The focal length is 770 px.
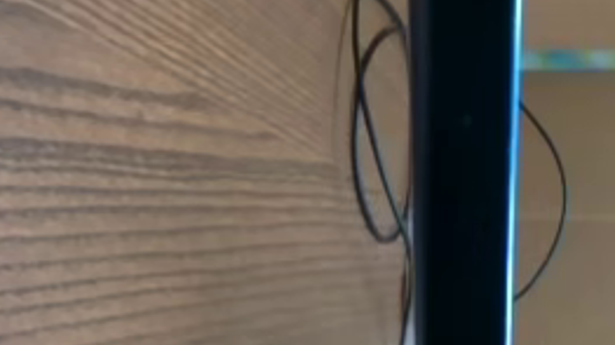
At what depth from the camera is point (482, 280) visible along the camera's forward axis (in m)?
0.067

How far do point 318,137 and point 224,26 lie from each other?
0.122 m

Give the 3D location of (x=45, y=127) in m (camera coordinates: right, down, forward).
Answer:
(-0.079, -0.014, 0.259)

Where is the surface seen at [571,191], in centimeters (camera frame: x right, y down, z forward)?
(36.6, 2.7, 101.6)

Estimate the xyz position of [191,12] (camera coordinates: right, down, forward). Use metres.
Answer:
(-0.047, -0.067, 0.337)

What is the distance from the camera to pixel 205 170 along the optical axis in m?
0.349

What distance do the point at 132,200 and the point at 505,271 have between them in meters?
0.248

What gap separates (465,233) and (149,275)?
10.17 inches

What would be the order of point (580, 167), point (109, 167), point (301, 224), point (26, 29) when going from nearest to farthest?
point (26, 29), point (109, 167), point (301, 224), point (580, 167)

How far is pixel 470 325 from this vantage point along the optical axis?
0.069 m

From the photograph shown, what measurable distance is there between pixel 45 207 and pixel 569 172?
88.2 cm

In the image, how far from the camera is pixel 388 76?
1.964 feet

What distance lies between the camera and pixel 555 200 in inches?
40.17

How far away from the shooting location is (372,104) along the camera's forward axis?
1.841ft

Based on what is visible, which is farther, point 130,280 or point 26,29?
point 130,280

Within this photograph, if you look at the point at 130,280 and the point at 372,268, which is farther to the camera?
the point at 372,268

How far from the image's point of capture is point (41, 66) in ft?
0.846

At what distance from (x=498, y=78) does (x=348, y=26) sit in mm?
466

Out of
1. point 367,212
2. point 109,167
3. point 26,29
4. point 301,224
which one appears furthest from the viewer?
point 367,212

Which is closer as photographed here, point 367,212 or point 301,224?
point 301,224

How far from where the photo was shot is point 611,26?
2.975 ft

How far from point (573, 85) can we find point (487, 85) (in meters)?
1.050

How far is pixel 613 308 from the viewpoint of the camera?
96.9cm
